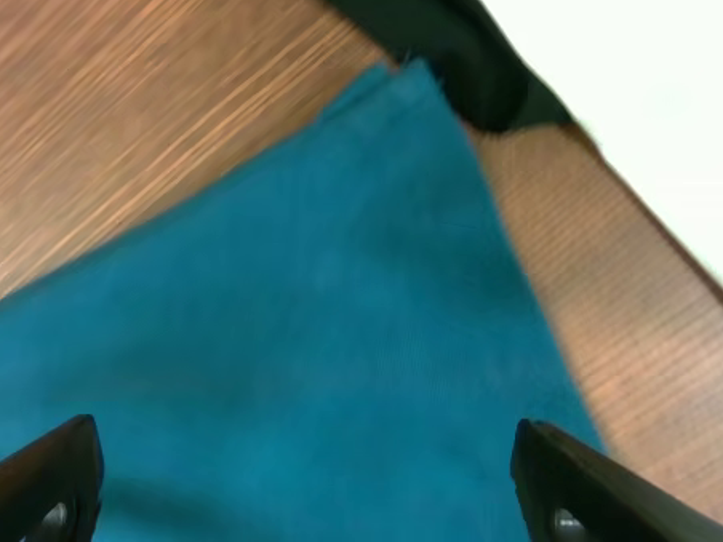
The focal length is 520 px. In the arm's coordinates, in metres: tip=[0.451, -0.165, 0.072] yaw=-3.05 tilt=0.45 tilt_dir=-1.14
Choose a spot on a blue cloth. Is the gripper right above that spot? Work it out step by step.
Blue cloth: pixel (296, 342)
Where the gripper would land: (356, 357)
Gap right in the picture ~ -0.020 m
Gap up in the picture ~ 0.005 m
Picture right, in the arm's axes = (cos(yaw), sin(yaw)) = (cos(-3.05), sin(-3.05)) = (-0.996, -0.091)
Picture up, in the arm's axes = (-sin(yaw), cos(yaw)) = (0.091, -0.996)
Move = gap right * picture right + gap up * picture up = -0.020 * (-0.996, -0.091) + 0.005 * (0.091, -0.996) = (0.020, -0.003) m
Goal = tip + move = (0.451, -0.165) + (0.020, -0.003) = (0.471, -0.168) m
Length of the move = sqrt(0.020**2 + (-0.003)**2) = 0.02022 m
Lined up (within 0.02 m)? 0.02022 >= 0.02, so no
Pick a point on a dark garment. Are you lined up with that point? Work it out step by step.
Dark garment: pixel (413, 5)
Where the gripper would land: (356, 357)
Gap right in the picture ~ 0.018 m
Gap up in the picture ~ 0.111 m
Picture right, in the arm's axes = (cos(yaw), sin(yaw)) = (cos(-3.05), sin(-3.05)) = (-0.996, -0.091)
Picture up, in the arm's axes = (-sin(yaw), cos(yaw)) = (0.091, -0.996)
Move = gap right * picture right + gap up * picture up = 0.018 * (-0.996, -0.091) + 0.111 * (0.091, -0.996) = (-0.008, -0.112) m
Goal = tip + move = (0.451, -0.165) + (-0.008, -0.112) = (0.443, -0.277) m
Length of the move = sqrt((-0.008)**2 + (-0.112)**2) = 0.112 m
Lined up (within 0.02 m)? 0.112 >= 0.02, so no
